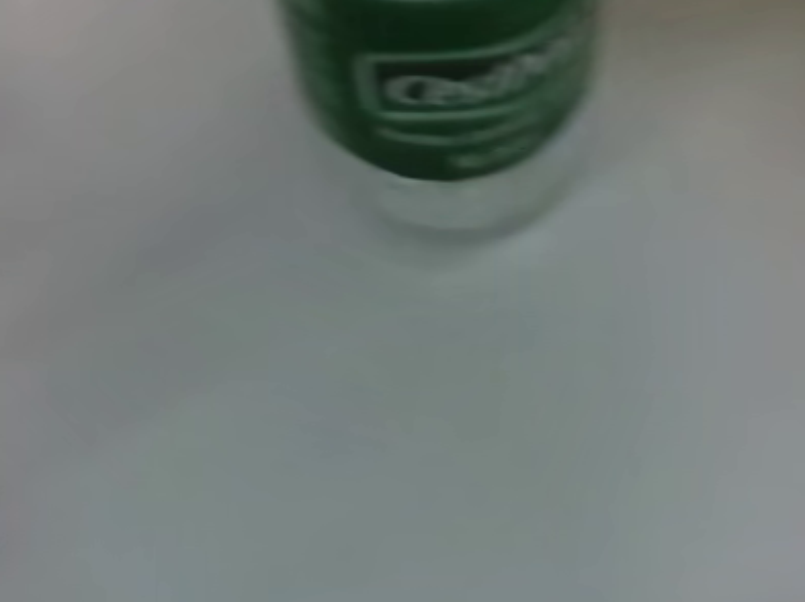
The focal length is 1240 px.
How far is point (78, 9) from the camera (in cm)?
28.0
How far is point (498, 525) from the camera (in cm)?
24.0
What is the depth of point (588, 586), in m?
0.235
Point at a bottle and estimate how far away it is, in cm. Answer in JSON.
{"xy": [447, 84], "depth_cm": 20.3}
